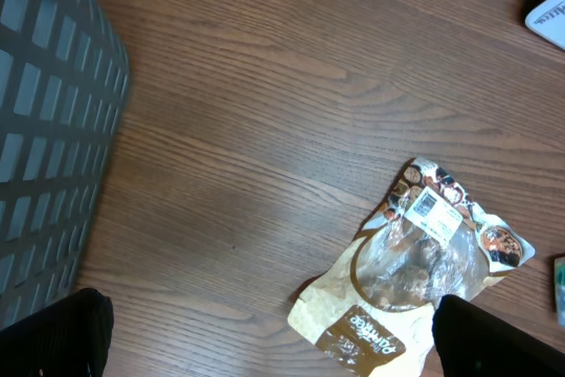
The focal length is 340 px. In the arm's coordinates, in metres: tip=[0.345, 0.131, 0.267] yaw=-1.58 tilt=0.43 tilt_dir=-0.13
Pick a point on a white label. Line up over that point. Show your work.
White label: at (432, 214)
Going straight down, the gripper lands at: (254, 212)
Error right in the picture ~ 0.182 m
Error up in the picture ~ 0.004 m
Picture right, in the arm's axes = (cos(yaw), sin(yaw)) = (cos(-1.58), sin(-1.58)) = (-0.009, -1.000)
Picture up, in the arm's axes = (-sin(yaw), cos(yaw)) = (1.000, -0.009)
Move = error right * picture right + error up * picture up = 0.182 * (-0.009, -1.000) + 0.004 * (1.000, -0.009) = (0.002, -0.182) m
Goal = tip + move = (0.345, 0.131) + (0.002, -0.182) = (0.347, -0.051) m
Length of the move = sqrt(0.002**2 + (-0.182)**2) = 0.182 m
Lined up already (within 0.02 m)? 0.182 >= 0.02, so no
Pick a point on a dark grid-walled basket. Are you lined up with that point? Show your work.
Dark grid-walled basket: at (32, 72)
Going straight down, the gripper lands at: (254, 212)
Error right in the picture ~ -0.122 m
Error up in the picture ~ 0.092 m
Picture right, in the arm's axes = (cos(yaw), sin(yaw)) = (cos(-1.58), sin(-1.58)) = (-0.009, -1.000)
Picture up, in the arm's axes = (-sin(yaw), cos(yaw)) = (1.000, -0.009)
Move = error right * picture right + error up * picture up = -0.122 * (-0.009, -1.000) + 0.092 * (1.000, -0.009) = (0.093, 0.121) m
Goal = tip + move = (0.345, 0.131) + (0.093, 0.121) = (0.438, 0.252) m
Length of the move = sqrt(0.093**2 + 0.121**2) = 0.153 m
Lined up (within 0.02 m)? 0.153 >= 0.02, so no
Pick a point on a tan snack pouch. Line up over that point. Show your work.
Tan snack pouch: at (432, 249)
Going straight down, the gripper lands at: (254, 212)
Error right in the picture ~ 0.181 m
Error up in the picture ~ -0.032 m
Picture right, in the arm's axes = (cos(yaw), sin(yaw)) = (cos(-1.58), sin(-1.58)) = (-0.009, -1.000)
Picture up, in the arm's axes = (-sin(yaw), cos(yaw)) = (1.000, -0.009)
Move = error right * picture right + error up * picture up = 0.181 * (-0.009, -1.000) + (-0.032) * (1.000, -0.009) = (-0.034, -0.181) m
Goal = tip + move = (0.345, 0.131) + (-0.034, -0.181) = (0.311, -0.050) m
Length of the move = sqrt((-0.034)**2 + (-0.181)**2) = 0.184 m
Lined up already (within 0.02 m)? 0.184 >= 0.02, so no
